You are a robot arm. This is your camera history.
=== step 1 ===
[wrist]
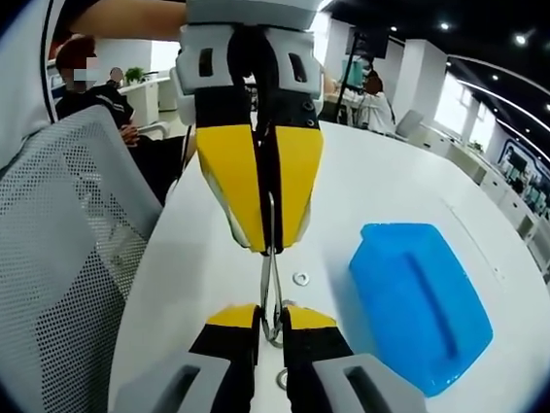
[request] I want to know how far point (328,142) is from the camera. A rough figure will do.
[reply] About 521 mm
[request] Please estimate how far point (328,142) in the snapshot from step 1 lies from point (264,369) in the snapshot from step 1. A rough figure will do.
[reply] About 523 mm
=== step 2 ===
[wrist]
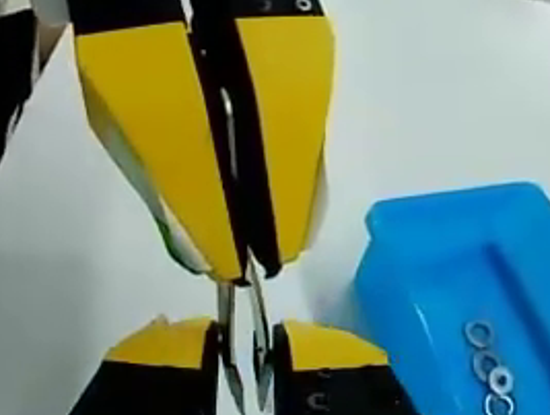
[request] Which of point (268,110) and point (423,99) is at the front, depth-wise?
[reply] Point (268,110)
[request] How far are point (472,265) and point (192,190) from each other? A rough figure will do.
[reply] About 229 mm
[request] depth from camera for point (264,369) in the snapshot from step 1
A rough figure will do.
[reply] About 117 mm
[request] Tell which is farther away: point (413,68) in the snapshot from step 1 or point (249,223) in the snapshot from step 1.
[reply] Point (413,68) in the snapshot from step 1
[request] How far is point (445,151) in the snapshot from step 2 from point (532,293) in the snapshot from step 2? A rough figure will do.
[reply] About 145 mm
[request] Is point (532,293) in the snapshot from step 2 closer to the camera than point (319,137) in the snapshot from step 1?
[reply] No
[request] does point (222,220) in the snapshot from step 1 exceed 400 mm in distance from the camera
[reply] No
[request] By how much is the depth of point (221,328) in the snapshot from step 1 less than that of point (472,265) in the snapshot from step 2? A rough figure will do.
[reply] 179 mm
